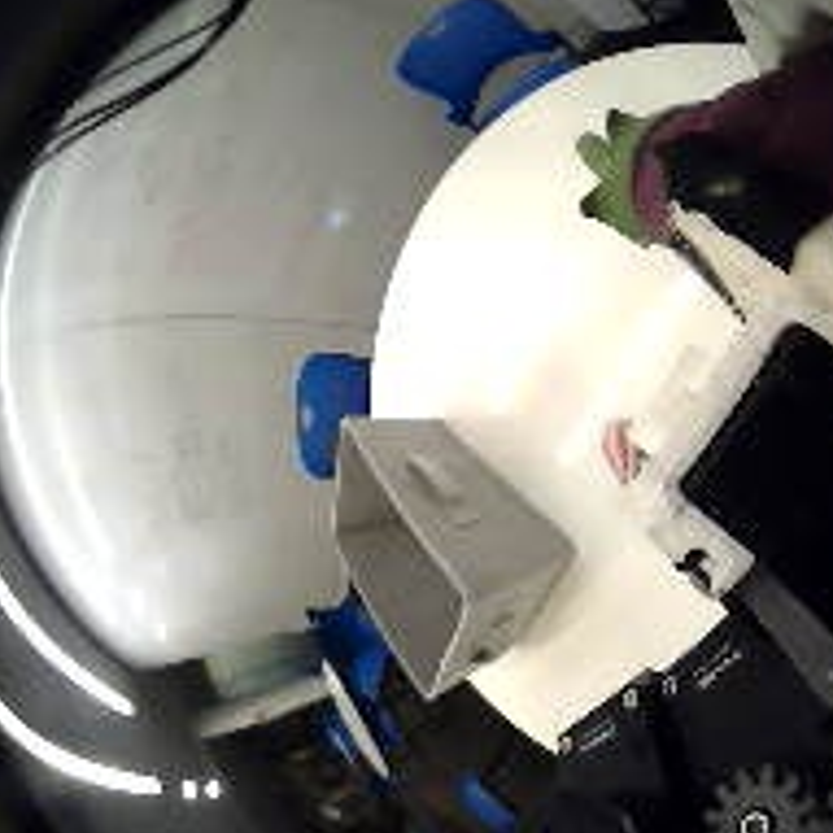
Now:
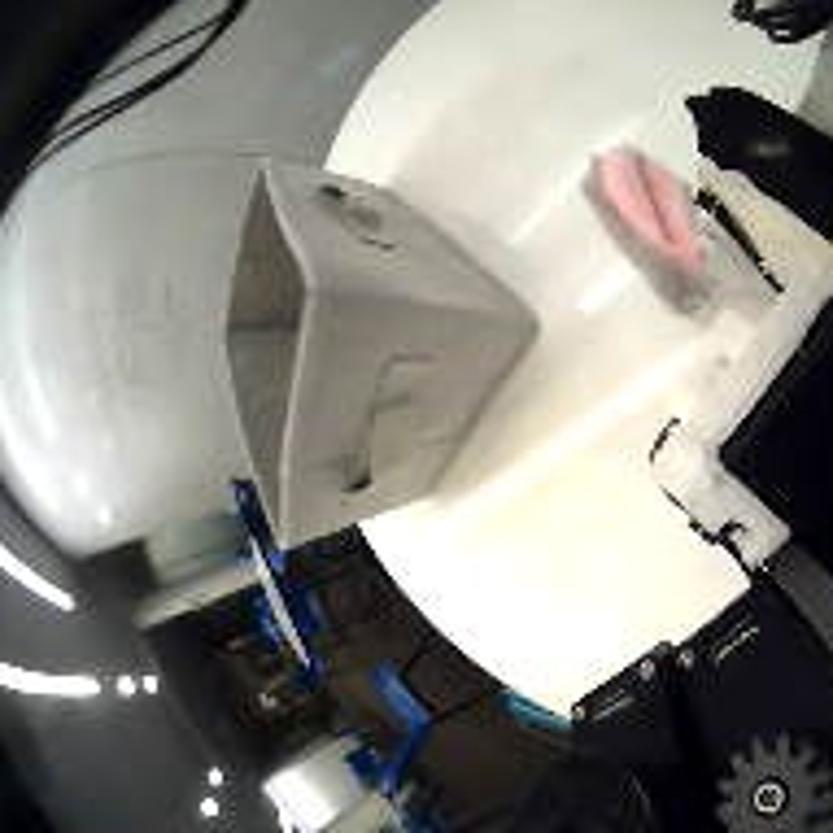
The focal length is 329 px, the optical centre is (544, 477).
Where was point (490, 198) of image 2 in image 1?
[525, 452]
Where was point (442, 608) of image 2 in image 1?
[528, 720]
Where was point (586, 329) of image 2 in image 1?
[603, 549]
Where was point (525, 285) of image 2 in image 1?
[561, 519]
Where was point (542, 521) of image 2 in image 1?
[596, 659]
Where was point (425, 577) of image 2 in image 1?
[515, 699]
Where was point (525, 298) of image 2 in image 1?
[562, 527]
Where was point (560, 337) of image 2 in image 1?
[589, 554]
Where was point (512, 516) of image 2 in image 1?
[576, 657]
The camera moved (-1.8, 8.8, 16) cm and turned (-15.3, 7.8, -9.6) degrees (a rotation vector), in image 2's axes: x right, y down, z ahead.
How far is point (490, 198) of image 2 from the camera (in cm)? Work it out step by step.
Same point in image 1: (525, 452)
Lens distortion: too large to triangulate
Depth by eye ~ 21.9 cm
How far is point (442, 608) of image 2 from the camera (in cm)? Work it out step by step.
Same point in image 1: (528, 720)
Lens distortion: too large to triangulate
Depth by eye ~ 39.1 cm
